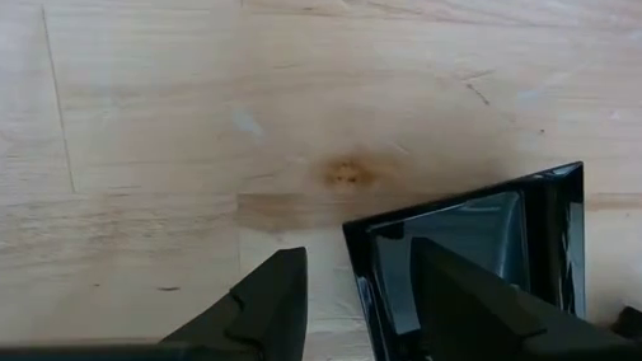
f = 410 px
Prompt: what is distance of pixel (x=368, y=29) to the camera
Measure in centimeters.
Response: 10.4

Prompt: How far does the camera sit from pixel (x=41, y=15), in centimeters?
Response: 9.7

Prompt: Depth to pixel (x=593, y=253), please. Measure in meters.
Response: 0.129

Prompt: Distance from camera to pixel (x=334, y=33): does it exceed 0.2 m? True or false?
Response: False.

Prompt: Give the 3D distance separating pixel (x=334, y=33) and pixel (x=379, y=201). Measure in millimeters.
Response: 47

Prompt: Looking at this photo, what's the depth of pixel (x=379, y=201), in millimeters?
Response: 118

